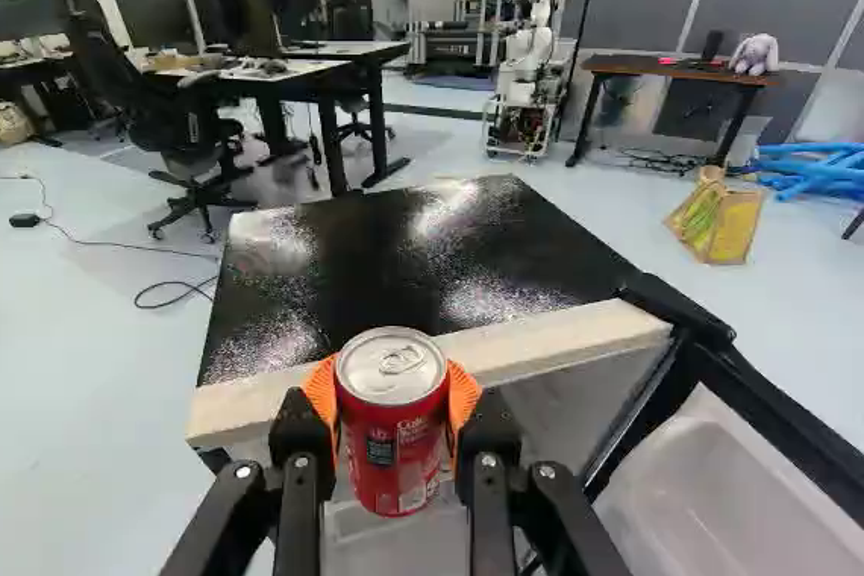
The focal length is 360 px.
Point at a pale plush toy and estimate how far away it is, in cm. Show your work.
Position in the image: (754, 53)
Opposite edges: (754, 35), (754, 75)
Size in the image = 75 − 35 = 40 px
True size ≈ 20.9 cm
Depth = focal length × true size / size in the image = 360 × 20.9 / 40 = 188.1 cm
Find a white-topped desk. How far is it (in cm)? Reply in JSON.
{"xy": [272, 76], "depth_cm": 170.1}
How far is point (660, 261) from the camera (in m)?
1.799
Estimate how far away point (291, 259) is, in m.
0.448
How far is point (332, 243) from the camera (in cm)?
47.3
